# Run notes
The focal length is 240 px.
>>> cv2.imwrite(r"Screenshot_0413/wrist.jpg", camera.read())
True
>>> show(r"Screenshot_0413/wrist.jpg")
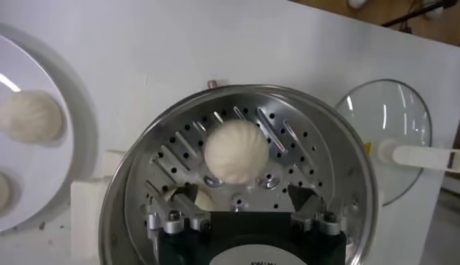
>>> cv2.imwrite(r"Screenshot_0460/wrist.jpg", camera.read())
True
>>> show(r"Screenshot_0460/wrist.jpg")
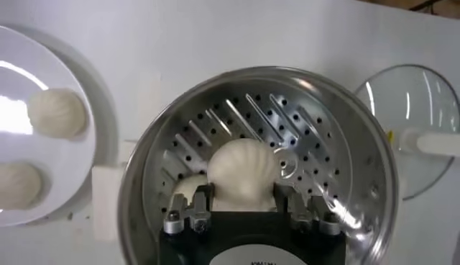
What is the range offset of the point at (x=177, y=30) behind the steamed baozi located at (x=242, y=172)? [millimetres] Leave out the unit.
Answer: 174
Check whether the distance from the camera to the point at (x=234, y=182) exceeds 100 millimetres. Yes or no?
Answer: Yes.
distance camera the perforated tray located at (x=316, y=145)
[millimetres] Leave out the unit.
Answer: 320
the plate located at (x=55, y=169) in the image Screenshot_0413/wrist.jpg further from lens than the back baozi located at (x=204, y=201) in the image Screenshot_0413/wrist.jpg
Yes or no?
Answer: Yes.
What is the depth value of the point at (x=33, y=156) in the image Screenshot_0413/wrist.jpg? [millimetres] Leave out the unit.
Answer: 376
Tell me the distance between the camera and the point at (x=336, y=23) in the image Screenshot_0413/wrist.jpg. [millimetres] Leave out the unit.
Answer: 460
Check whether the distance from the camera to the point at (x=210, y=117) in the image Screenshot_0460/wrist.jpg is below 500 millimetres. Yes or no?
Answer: Yes.
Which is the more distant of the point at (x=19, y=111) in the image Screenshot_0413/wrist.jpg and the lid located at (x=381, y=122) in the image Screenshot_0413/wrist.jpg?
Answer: lid located at (x=381, y=122) in the image Screenshot_0413/wrist.jpg
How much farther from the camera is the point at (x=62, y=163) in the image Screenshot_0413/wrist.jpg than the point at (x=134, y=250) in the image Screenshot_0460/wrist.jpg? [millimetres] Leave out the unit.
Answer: 135
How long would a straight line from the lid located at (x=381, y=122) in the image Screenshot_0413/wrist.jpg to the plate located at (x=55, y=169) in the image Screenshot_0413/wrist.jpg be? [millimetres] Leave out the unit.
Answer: 637
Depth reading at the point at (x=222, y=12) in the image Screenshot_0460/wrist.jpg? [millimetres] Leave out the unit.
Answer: 412
